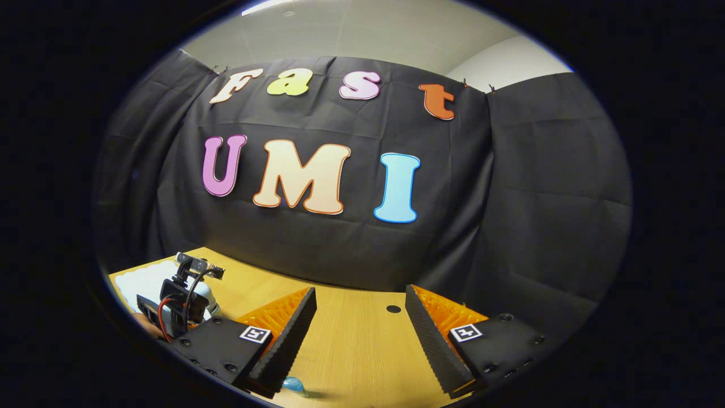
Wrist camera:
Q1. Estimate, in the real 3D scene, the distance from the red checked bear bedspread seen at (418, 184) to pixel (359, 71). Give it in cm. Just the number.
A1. not in frame

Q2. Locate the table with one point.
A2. (351, 340)

